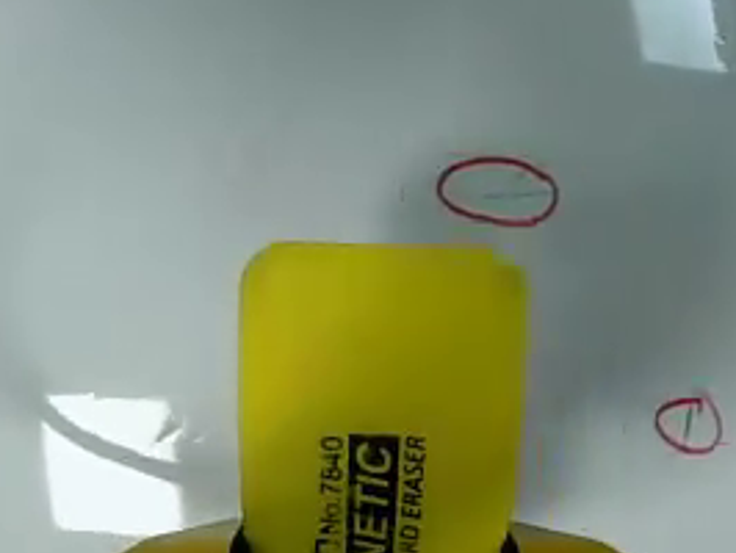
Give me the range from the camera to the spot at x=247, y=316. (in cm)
8.9 centimetres
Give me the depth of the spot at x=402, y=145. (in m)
0.181 metres
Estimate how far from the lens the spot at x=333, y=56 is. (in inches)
7.2 inches
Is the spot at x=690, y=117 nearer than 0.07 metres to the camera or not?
no
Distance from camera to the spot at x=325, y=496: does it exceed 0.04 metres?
yes
